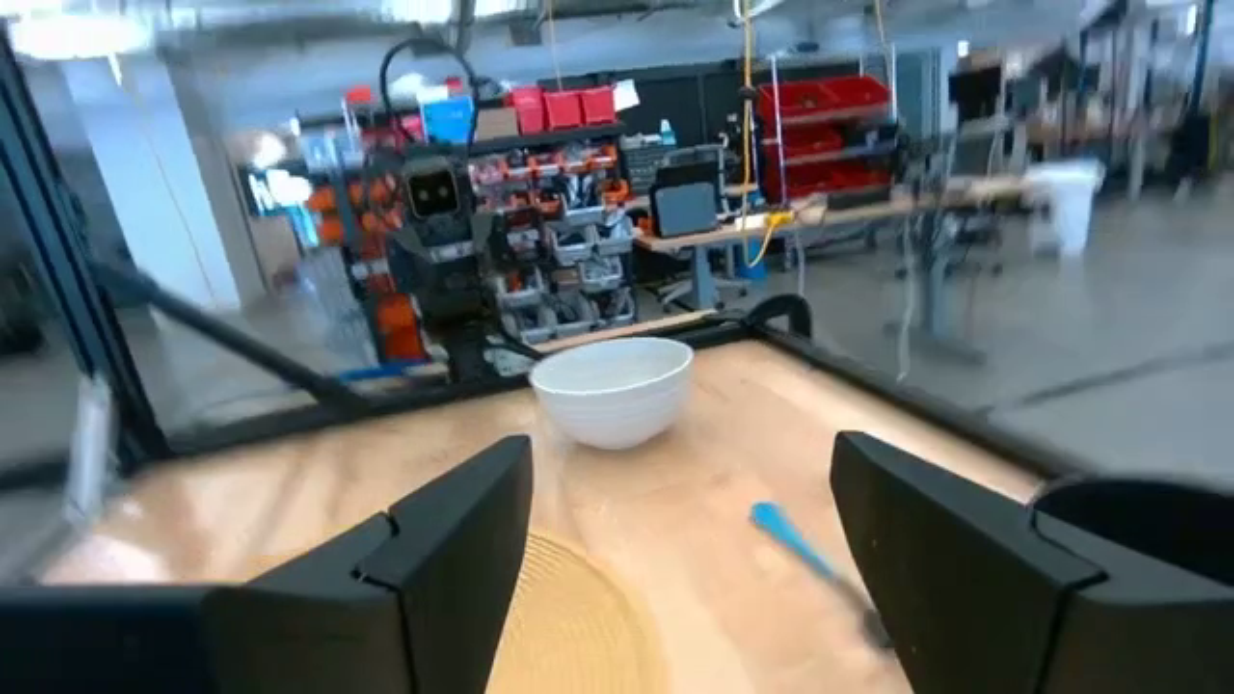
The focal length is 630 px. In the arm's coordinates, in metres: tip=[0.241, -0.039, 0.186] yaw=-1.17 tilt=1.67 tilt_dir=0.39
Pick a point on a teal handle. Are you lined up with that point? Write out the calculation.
Teal handle: pixel (768, 517)
Where the gripper would land if lowered vertically: below the picture
Error right in the picture: about 0.056 m
Error up in the picture: about 0.278 m
Picture right, in the arm's axes = (cos(yaw), sin(yaw)) = (cos(-1.17), sin(-1.17)) = (0.390, -0.921)
Picture up, in the arm's axes = (-sin(yaw), cos(yaw)) = (0.921, 0.390)
Move = error right * picture right + error up * picture up = 0.056 * (0.390, -0.921) + 0.278 * (0.921, 0.390) = (0.278, 0.057) m
Target = tip + move = (0.241, -0.039) + (0.278, 0.057) = (0.519, 0.018) m
Distance to move = sqrt(0.278^2 + 0.057^2) = 0.284 m
Lined up (within 0.02 m)? 0.284 >= 0.02, so no
